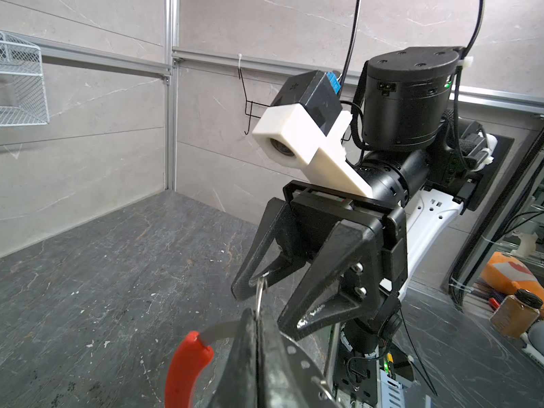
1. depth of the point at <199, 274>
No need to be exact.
I'd say 0.56 m.
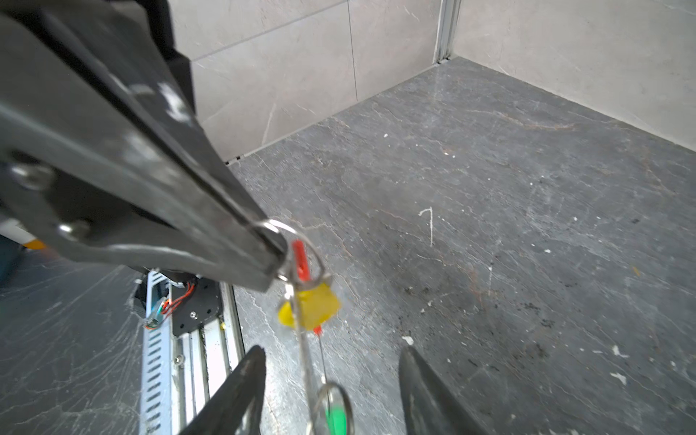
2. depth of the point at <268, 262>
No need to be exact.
I'd say 0.07 m.
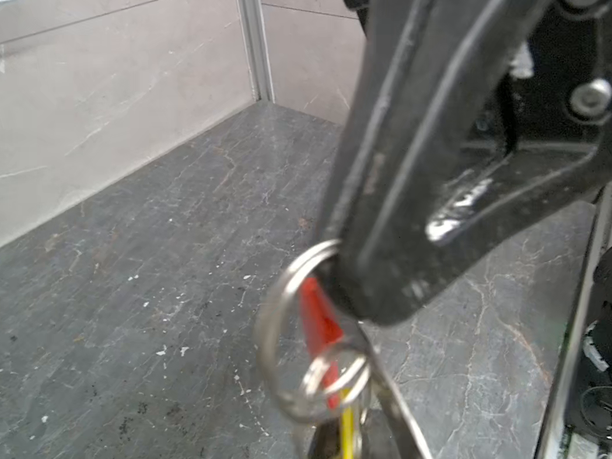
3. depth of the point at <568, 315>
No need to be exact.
I'd say 0.43 m.
